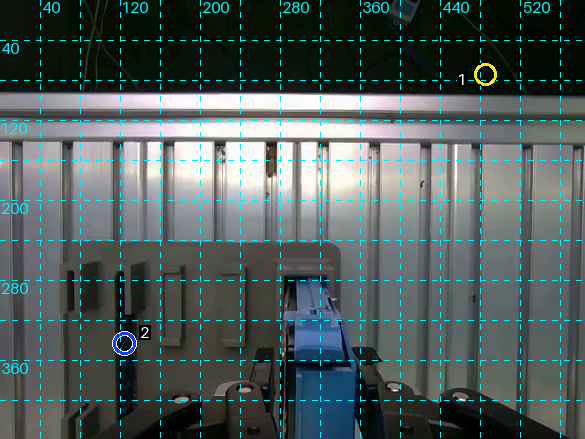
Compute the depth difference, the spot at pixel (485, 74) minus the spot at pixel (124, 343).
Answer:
837 millimeters
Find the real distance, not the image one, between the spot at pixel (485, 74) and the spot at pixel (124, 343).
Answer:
1224 millimeters
